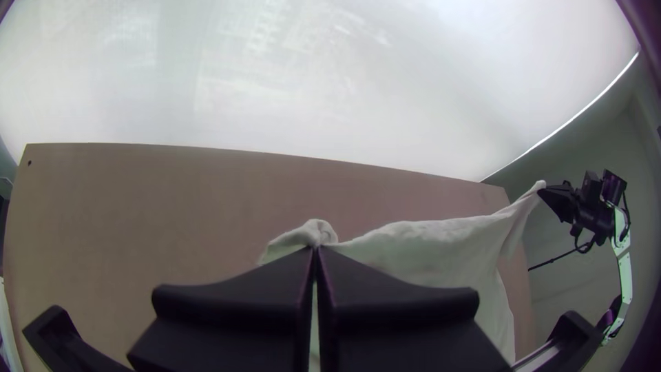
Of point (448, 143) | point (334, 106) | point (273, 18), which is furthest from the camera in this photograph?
point (448, 143)

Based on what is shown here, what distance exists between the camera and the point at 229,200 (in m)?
0.225

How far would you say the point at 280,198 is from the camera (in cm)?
25.3

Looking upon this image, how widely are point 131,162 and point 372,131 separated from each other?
0.503 metres

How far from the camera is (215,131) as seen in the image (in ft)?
1.428

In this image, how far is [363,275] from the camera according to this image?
6.4cm

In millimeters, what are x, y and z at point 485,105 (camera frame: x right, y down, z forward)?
(508, -253, 536)

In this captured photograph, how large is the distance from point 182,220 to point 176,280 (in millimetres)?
57

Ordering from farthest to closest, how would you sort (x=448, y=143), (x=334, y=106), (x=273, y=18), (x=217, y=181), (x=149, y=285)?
(x=448, y=143)
(x=334, y=106)
(x=273, y=18)
(x=217, y=181)
(x=149, y=285)

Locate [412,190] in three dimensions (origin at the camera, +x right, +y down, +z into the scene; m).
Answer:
(0.162, 0.000, 0.369)

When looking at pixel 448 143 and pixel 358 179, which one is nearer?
pixel 358 179

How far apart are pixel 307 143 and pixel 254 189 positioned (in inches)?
12.56

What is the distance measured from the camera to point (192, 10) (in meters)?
0.227

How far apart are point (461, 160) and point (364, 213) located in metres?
0.696

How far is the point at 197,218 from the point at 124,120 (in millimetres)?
322

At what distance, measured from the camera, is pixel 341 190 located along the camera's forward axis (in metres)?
0.297

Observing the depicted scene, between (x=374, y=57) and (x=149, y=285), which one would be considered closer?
(x=149, y=285)

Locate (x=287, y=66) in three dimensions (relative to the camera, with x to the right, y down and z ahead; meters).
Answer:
(-0.044, -0.207, 0.357)

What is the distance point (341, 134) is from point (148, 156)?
422 millimetres

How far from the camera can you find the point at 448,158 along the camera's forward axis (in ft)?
2.428

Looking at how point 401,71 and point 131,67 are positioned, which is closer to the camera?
point 131,67

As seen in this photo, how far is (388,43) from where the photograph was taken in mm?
349

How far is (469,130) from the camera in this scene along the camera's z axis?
0.635 metres
